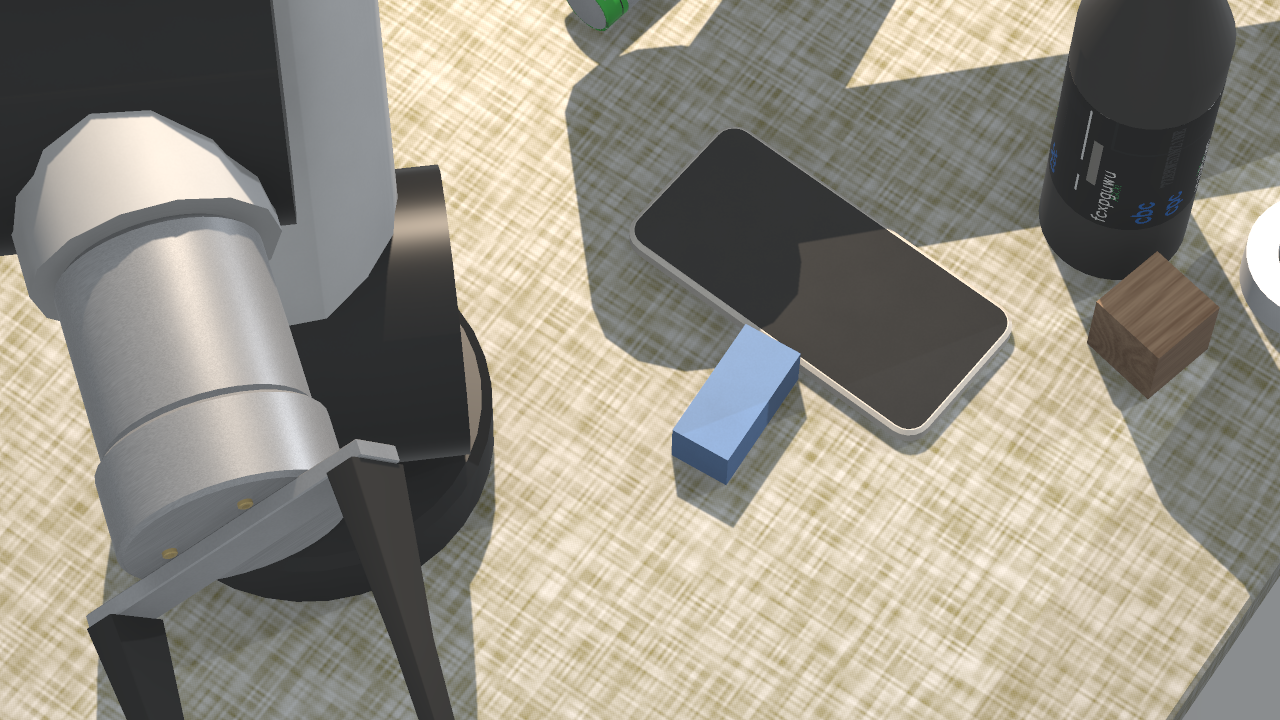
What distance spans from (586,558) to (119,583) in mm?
179

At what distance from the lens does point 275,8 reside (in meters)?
1.313

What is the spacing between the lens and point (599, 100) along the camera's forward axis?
1610 millimetres

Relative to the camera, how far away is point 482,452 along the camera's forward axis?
1.498m

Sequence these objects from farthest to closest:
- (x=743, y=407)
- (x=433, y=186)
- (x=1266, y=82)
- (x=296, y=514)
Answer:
(x=1266, y=82) > (x=743, y=407) > (x=433, y=186) > (x=296, y=514)

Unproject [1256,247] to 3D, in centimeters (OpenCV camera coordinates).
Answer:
(24.5, -4.5, 155.9)

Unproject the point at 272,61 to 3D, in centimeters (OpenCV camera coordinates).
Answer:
(-11.6, -9.4, 123.6)

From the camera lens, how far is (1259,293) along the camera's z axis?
5.092 ft

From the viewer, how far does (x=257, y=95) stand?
123.8cm

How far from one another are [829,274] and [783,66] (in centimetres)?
10.5

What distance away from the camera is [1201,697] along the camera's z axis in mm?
2421

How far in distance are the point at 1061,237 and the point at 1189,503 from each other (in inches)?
4.75

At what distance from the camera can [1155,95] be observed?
1.451 m

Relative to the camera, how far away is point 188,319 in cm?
121.3

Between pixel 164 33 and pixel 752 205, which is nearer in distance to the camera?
pixel 164 33

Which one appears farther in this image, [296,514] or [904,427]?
[904,427]

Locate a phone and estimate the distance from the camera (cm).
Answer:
(821, 282), 156.1 cm

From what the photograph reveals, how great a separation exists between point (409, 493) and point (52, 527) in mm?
144
